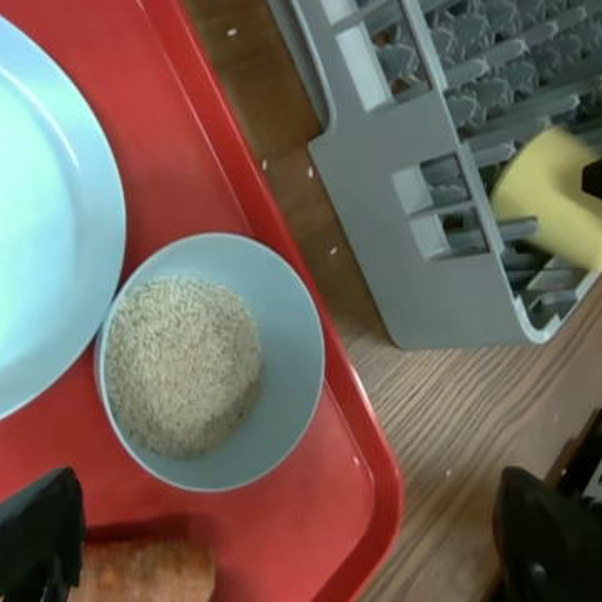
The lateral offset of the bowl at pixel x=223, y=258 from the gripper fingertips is 36 mm to the left.
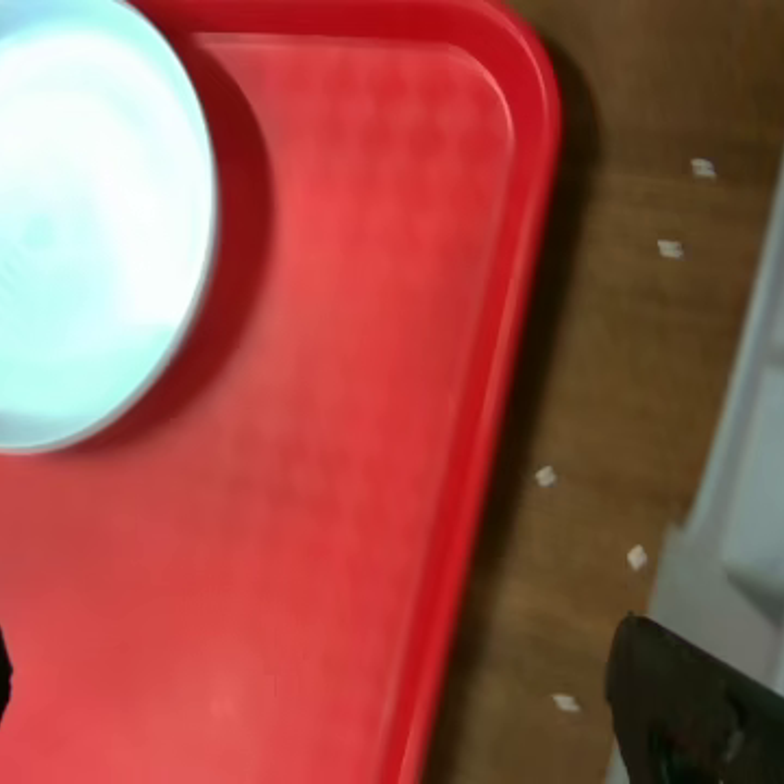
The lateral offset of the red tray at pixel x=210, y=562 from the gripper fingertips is 37 mm to the left.
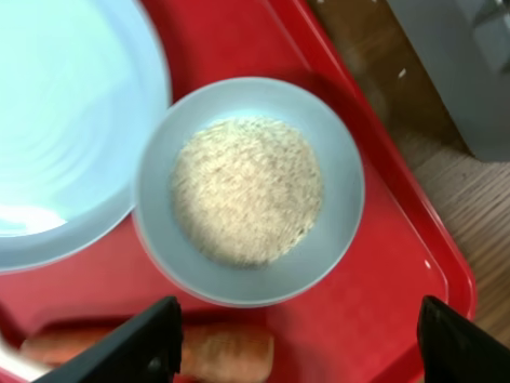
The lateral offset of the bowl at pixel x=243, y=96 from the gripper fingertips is 32 mm to the left.
